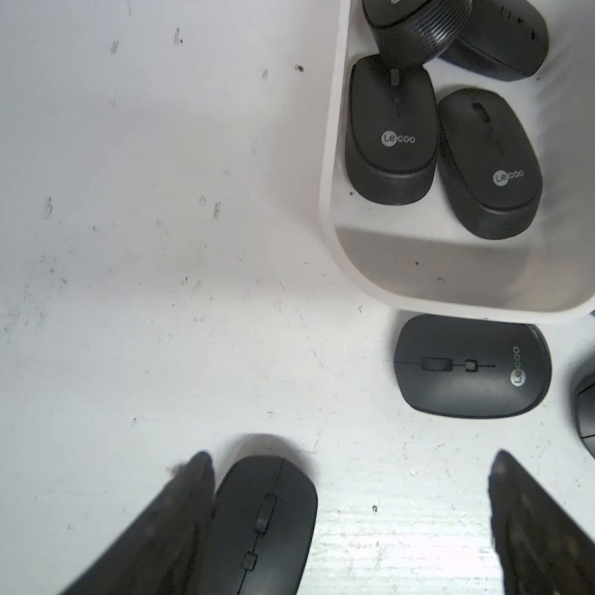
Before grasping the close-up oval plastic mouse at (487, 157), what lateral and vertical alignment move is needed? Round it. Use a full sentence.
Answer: To aim the arm at the close-up oval plastic mouse at (487, 157), jog it 0.09 m to the right and 0.04 m up.
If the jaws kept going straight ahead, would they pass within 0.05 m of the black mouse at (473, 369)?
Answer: No
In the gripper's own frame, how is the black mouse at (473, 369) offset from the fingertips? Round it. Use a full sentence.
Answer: Move 0.07 m to the right, 0.06 m down and 0.10 m forward.
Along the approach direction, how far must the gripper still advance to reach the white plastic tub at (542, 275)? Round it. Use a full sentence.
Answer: In the gripper's forward direction, the gap from the tips to the white plastic tub at (542, 275) measures 0.14 m.
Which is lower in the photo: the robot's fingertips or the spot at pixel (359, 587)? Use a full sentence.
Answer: The spot at pixel (359, 587) is lower in the photo.
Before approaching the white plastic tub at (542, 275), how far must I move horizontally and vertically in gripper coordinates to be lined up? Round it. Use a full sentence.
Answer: The gripper should go 0.12 m to the right and 0.03 m down.
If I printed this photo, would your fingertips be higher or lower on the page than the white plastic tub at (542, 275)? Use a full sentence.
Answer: The fingertips are lower in the photo.
